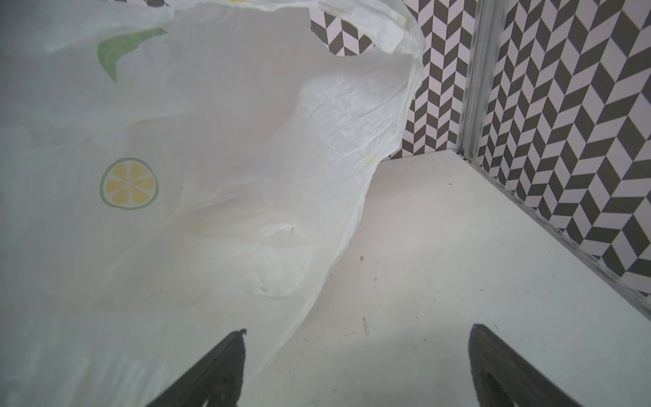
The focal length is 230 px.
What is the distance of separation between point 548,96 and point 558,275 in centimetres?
23.2

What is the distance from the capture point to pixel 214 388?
0.073m

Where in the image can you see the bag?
[218, 169]

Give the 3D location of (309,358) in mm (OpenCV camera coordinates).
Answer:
(-23, 118, 190)

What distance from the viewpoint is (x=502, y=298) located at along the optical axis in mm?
213

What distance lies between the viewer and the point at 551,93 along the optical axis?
11.96 inches

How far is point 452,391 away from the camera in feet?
0.530

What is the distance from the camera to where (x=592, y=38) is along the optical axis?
24.3 centimetres

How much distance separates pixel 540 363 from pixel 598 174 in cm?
23.3

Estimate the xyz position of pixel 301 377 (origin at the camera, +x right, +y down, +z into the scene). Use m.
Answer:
(-0.028, 0.126, 0.181)

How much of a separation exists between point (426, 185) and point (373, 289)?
0.711 ft

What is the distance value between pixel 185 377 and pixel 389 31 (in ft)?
0.610

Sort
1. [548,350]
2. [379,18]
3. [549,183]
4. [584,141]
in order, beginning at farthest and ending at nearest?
[549,183]
[584,141]
[548,350]
[379,18]

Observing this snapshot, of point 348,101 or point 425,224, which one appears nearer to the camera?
point 348,101

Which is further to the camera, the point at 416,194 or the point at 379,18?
the point at 416,194

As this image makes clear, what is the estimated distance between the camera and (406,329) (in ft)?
0.656

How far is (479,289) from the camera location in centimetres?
22.3

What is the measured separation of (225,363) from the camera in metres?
0.079
